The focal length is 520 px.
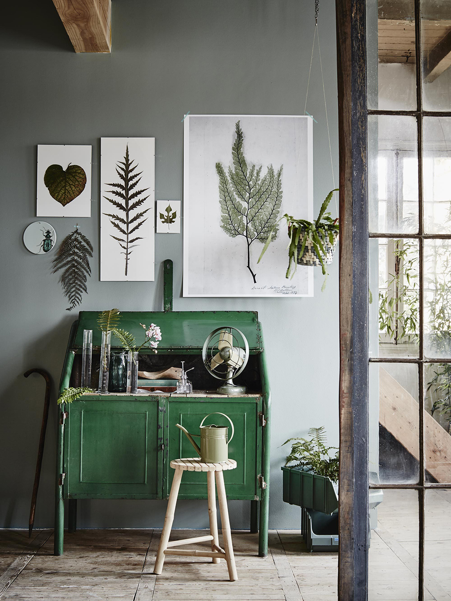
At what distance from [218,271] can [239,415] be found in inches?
39.1

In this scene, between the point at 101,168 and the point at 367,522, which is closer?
the point at 367,522

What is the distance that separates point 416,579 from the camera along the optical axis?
75.7 inches

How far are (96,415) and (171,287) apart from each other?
0.97 m

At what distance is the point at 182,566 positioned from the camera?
279 centimetres

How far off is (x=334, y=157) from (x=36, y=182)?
6.60 ft

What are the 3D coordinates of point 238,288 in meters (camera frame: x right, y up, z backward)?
(0.09, 0.08, -3.43)

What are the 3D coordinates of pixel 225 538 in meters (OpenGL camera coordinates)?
(0.00, -1.22, -2.64)

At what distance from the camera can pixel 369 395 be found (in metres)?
1.96

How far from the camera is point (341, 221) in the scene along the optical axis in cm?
200

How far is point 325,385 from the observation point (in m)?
3.45

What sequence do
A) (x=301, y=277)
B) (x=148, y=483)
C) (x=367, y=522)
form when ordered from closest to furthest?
(x=367, y=522) < (x=148, y=483) < (x=301, y=277)

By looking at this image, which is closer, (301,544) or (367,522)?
(367,522)

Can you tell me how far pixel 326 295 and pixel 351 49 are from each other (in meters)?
1.77

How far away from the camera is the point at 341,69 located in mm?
2012

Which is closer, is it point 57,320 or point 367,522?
point 367,522

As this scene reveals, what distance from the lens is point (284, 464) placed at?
3.42 meters

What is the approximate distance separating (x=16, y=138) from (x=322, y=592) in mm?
3294

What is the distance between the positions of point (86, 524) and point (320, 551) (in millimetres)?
1496

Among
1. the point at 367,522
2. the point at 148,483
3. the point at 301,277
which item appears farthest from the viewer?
the point at 301,277

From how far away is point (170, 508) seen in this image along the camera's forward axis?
104 inches

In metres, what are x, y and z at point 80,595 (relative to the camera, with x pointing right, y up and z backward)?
(-0.70, -1.42, -2.48)

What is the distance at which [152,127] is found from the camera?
3.48 metres
